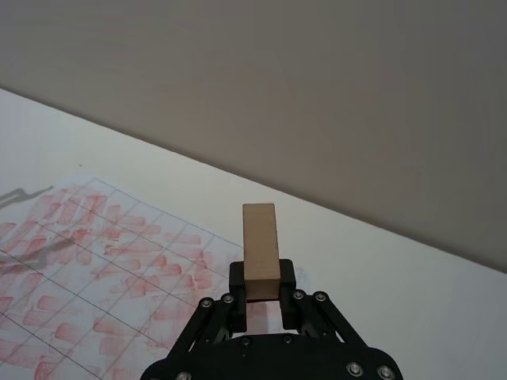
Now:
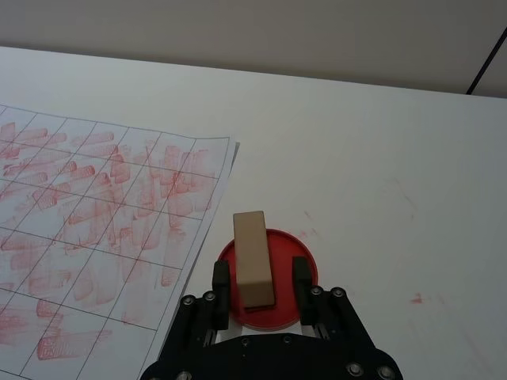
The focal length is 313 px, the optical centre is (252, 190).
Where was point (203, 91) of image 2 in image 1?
[280, 216]
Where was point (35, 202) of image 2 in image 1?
[127, 288]
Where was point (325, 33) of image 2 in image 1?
[394, 197]
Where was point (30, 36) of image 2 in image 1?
[144, 130]
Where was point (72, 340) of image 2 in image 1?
out of view
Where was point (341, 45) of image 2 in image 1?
[406, 209]
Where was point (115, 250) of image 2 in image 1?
hidden
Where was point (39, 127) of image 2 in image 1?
[139, 215]
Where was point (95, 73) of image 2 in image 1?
[191, 175]
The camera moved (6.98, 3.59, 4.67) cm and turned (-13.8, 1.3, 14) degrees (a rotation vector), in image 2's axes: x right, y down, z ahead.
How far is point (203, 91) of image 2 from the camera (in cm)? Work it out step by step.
Match in image 1: (280, 216)
Lens distortion: small
Without the rotation = (280, 216) rotated by (13.8, -1.3, -14) degrees = (269, 134)
Shift in x = 269 - 203 = 66 px
Pixels from centre = 269 - 252 = 17 px
Depth = (focal length * move right - pixels from centre * move ahead) / shift = (313 * 6.98 - 17 * 4.67) / 66 = (2184.74 - 79.39) / 66 = 2105.35 / 66 = 31.9 cm
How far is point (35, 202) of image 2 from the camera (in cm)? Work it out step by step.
Match in image 1: (127, 288)
Lens distortion: small
Without the rotation = (127, 288) rotated by (13.8, -1.3, -14) degrees = (143, 237)
Shift in x = 143 - 35 = 108 px
Pixels from centre = 143 - 252 = -109 px
Depth = (focal length * move right - pixels from centre * move ahead) / shift = (313 * 6.98 - (-109) * 4.67) / 108 = (2184.74 - (-509.03)) / 108 = 2693.77 / 108 = 24.9 cm
